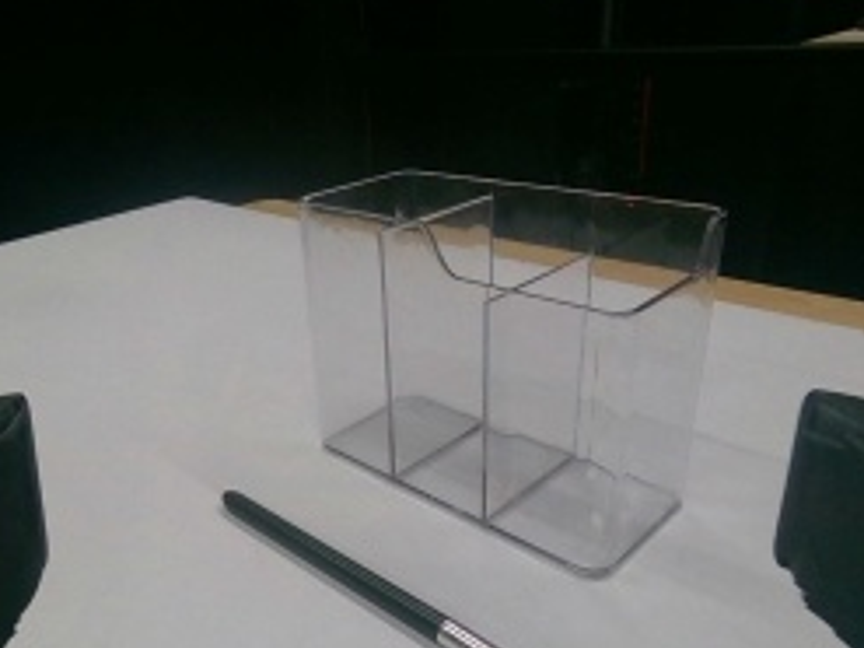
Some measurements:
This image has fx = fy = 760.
Does the empty organizer located at (508, 359) stay within the width that fits between gripper fingers opened to 7 inches?
Answer: yep
How far should the empty organizer located at (508, 359) move left/right, up/down and forward/back, in the camera's frame, to reach where the brush located at (404, 607) is? (in inches) Use signs: + is right and up and forward.
Answer: -1.2, -2.8, -0.1
